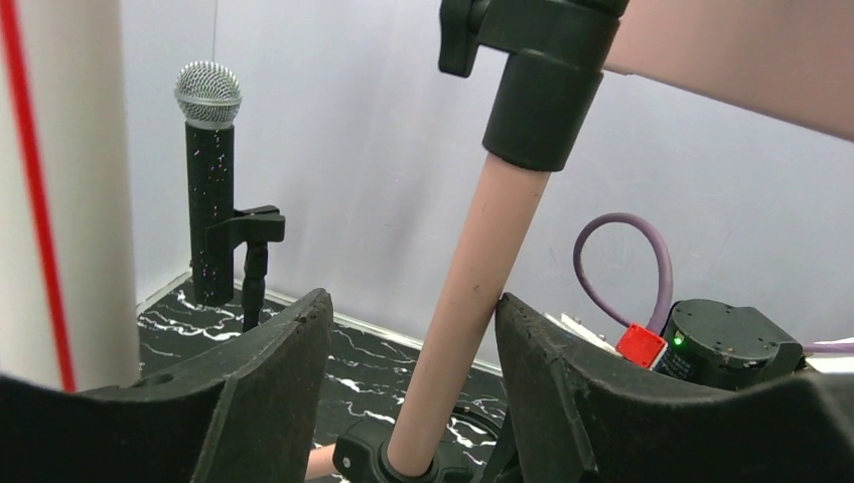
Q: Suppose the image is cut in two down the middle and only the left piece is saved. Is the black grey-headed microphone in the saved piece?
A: Yes.
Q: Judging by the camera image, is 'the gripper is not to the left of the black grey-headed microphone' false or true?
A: True.
